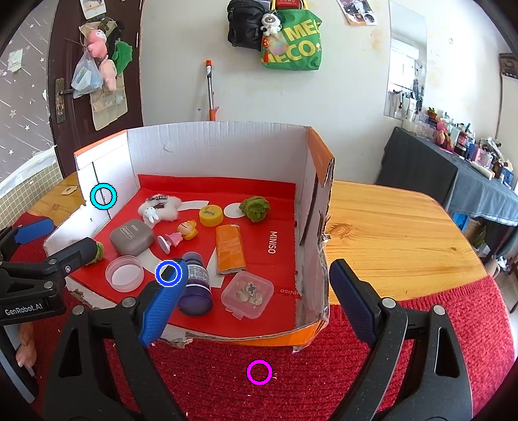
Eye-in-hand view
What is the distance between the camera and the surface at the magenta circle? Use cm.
10.7
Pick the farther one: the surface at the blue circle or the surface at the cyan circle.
surface at the cyan circle
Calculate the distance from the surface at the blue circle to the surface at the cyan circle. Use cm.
20.4
